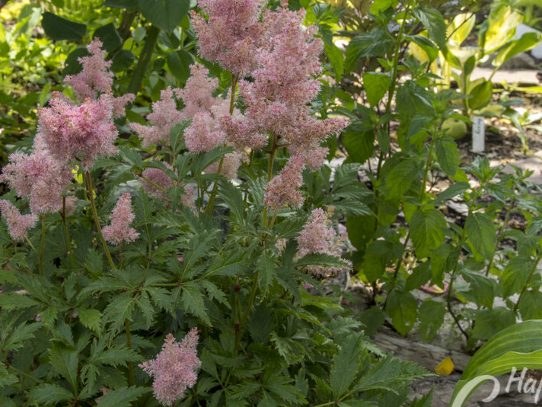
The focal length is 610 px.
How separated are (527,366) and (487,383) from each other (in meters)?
0.65

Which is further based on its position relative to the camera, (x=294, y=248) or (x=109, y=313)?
(x=294, y=248)

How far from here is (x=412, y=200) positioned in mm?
1988

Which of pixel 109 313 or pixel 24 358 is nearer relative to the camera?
pixel 109 313

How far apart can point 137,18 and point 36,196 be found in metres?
2.08

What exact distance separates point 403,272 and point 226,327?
3.45 feet

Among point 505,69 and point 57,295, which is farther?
point 505,69

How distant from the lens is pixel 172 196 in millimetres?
1344

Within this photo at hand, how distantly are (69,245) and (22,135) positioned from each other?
6.22 feet

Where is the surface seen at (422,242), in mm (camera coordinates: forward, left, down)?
(1884, -462, 119)

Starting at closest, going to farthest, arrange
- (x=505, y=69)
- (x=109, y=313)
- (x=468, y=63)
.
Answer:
(x=109, y=313)
(x=468, y=63)
(x=505, y=69)

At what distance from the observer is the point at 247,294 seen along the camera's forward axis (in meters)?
1.47

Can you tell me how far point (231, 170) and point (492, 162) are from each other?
2.86 metres

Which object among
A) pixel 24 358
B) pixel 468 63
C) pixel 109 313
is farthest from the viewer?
pixel 468 63

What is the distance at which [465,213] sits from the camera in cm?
310

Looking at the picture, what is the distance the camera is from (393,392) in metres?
1.42

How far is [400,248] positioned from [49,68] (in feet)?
9.06

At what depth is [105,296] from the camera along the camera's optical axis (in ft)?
4.49

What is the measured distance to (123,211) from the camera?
1188mm

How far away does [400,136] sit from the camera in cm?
205

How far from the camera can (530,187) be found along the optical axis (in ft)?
11.1

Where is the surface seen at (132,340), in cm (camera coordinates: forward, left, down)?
(131, 30, 29)

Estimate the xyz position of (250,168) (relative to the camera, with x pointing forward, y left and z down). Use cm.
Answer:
(154, 5, -9)
